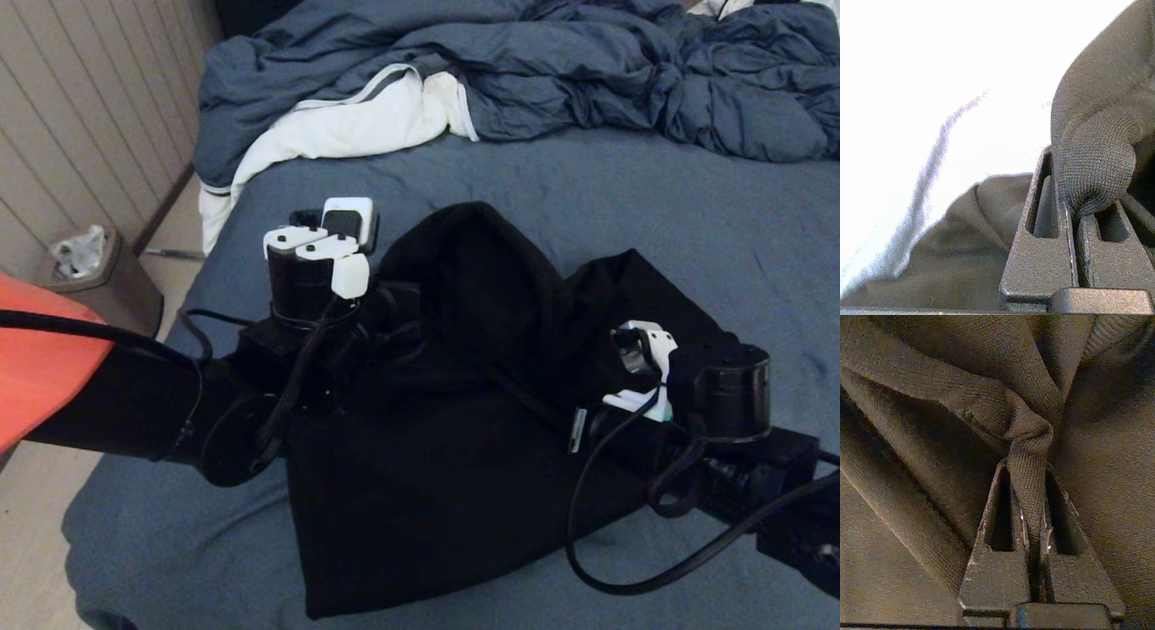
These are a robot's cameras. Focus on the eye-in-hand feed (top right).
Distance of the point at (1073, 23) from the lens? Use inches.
15.0 inches
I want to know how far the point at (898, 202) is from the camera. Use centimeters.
25.0 centimeters
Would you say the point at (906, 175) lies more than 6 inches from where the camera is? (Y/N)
Y
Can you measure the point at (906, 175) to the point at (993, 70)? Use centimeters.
15.4 centimeters
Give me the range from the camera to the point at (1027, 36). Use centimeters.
36.5 centimeters
